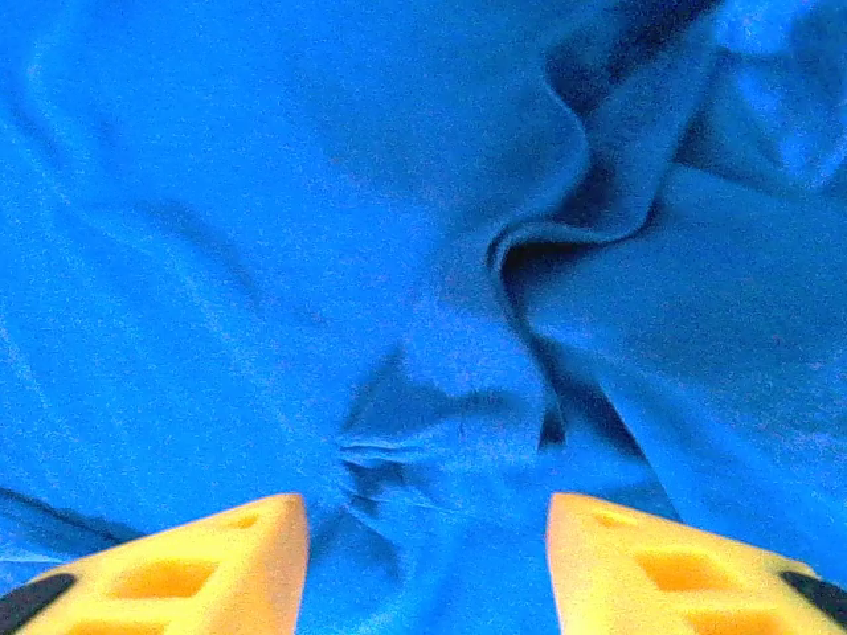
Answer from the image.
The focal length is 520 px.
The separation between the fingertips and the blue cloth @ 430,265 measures 8.0 cm.
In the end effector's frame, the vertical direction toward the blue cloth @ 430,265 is up.
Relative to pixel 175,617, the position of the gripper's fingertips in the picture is higher.
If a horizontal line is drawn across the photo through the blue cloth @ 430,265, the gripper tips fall below it.
